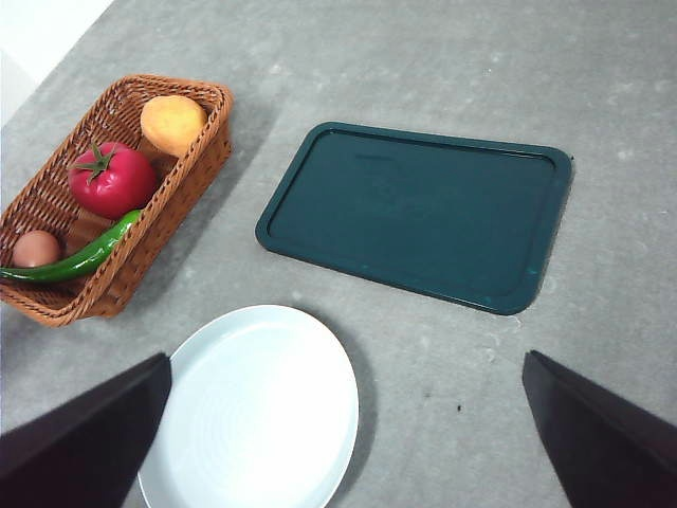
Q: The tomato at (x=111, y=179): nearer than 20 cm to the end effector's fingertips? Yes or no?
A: No
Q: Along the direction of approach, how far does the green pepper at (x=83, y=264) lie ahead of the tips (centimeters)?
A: 33.9 cm
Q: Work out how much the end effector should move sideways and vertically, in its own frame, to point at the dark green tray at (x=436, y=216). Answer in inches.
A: Right: 3.1 in and down: 2.0 in
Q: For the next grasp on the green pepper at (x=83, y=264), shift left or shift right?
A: Left
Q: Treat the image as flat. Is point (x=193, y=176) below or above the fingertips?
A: Above
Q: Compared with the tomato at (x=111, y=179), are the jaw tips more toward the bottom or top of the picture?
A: Bottom
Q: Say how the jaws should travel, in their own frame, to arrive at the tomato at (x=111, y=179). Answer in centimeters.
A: Left: 23.5 cm, down: 3.3 cm and forward: 36.9 cm
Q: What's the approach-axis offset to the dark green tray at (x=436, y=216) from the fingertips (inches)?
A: 12.0 in
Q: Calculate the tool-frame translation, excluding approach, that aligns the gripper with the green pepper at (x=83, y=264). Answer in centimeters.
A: Left: 26.4 cm and down: 11.2 cm
